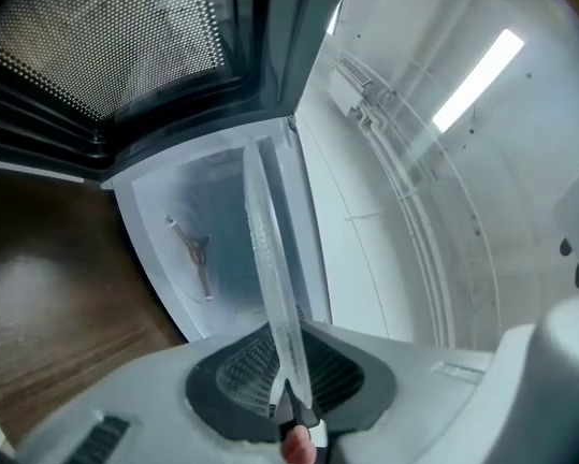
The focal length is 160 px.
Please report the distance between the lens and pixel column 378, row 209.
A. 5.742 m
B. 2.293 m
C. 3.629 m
B
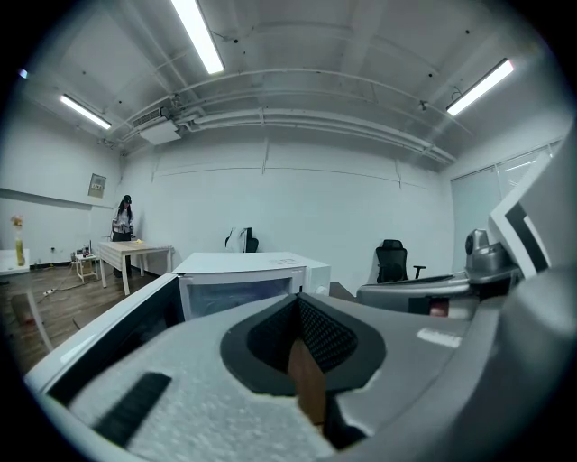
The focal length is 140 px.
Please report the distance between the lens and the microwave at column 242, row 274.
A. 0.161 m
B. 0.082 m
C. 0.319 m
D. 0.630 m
C
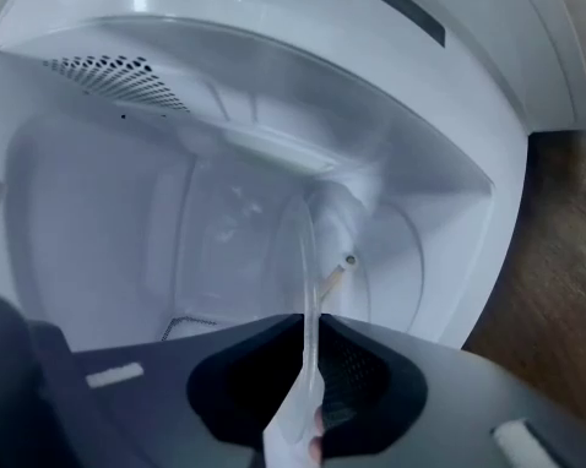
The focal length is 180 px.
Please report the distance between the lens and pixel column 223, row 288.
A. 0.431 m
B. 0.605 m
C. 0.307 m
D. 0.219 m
C
